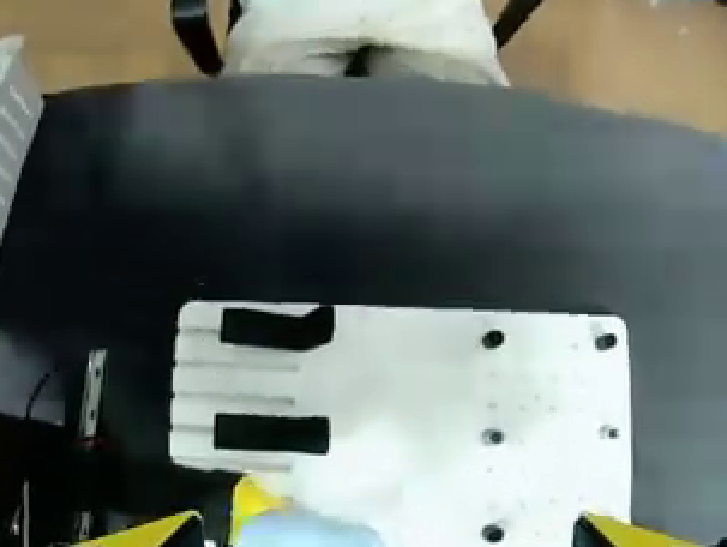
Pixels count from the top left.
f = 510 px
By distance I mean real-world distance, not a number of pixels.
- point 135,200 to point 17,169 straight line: 13.0 cm
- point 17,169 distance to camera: 35.2 cm
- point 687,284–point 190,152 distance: 38.9 cm
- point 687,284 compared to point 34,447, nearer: point 34,447
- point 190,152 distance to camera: 36.1 cm
